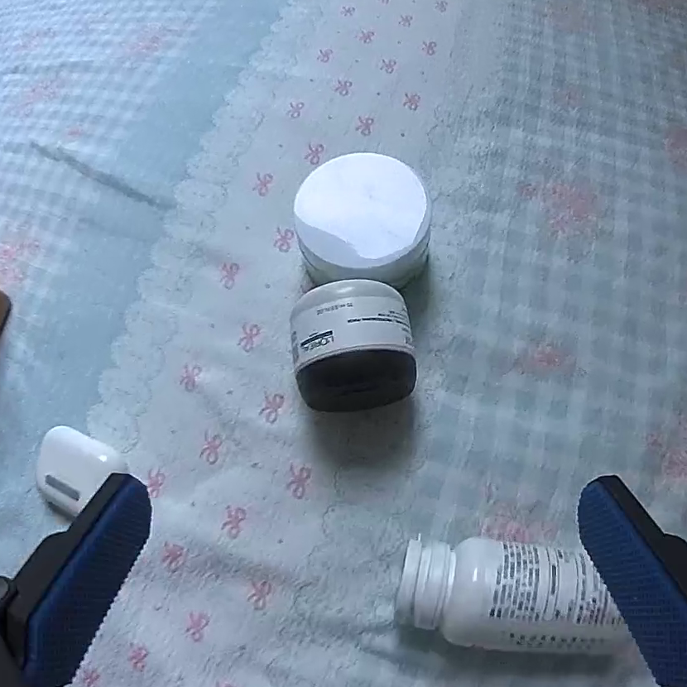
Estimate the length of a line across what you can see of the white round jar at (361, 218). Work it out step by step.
Physical size ≈ 6.4 cm
Opposite edges: (294, 216), (430, 222)
Size in pixels = √((430 - 294)² + (222 - 216)²) = 136 px
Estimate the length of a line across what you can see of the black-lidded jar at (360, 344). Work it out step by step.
Physical size ≈ 5.0 cm
Opposite edges: (292, 355), (412, 336)
Size in pixels = √((412 - 292)² + (355 - 336)²) = 121 px
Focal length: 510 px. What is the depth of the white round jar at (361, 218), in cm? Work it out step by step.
Distance = focal length × physical size / size in pixels = 510 × 6.4 / 136 = 24.0 cm
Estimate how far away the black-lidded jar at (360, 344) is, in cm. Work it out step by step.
Distance = focal length × physical size / size in pixels = 510 × 5.0 / 121 = 21.1 cm
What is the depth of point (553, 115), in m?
0.295
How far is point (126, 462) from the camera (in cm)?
23.5
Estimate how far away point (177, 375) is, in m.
0.250
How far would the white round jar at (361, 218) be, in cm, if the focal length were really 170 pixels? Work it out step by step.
Distance = focal length × physical size / size in pixels = 170 × 6.4 / 136 = 8.0 cm
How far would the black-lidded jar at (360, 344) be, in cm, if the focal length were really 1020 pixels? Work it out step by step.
Distance = focal length × physical size / size in pixels = 1020 × 5.0 / 121 = 42.1 cm
